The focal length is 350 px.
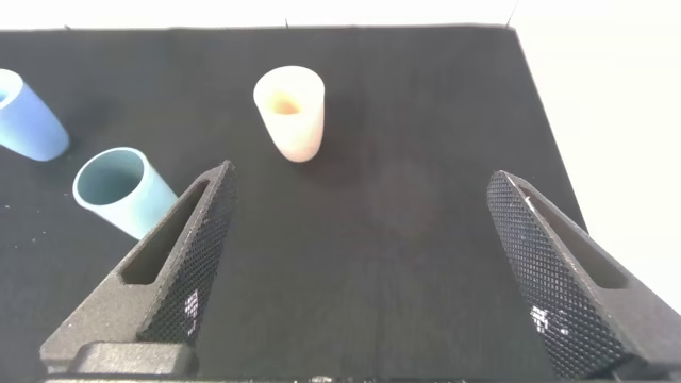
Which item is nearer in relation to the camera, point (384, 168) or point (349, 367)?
point (349, 367)

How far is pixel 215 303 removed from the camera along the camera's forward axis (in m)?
0.379

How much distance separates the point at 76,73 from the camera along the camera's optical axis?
0.565 meters

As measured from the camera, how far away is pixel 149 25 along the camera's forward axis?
24.39 inches

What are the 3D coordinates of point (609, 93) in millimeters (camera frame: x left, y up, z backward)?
(-400, 151, -504)

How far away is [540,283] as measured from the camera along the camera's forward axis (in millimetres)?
97

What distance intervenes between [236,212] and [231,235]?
3.2 cm

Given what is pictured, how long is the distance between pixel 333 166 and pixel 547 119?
31.5cm

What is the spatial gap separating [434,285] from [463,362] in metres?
0.080

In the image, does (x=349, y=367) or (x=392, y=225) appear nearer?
(x=349, y=367)

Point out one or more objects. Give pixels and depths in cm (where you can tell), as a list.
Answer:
- cream-beige cup (292, 112)
- teal-green cup (118, 192)
- light blue cup (28, 120): 42.2 cm

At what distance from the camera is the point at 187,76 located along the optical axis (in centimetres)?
55.4

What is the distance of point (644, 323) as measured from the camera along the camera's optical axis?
72 mm

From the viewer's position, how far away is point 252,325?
367 millimetres

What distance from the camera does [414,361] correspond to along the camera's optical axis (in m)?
0.346

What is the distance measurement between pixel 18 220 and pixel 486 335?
1.899 feet

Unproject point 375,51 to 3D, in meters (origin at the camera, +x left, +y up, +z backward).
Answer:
(-0.061, 0.238, -0.570)

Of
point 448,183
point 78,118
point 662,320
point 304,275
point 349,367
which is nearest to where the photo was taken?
point 662,320
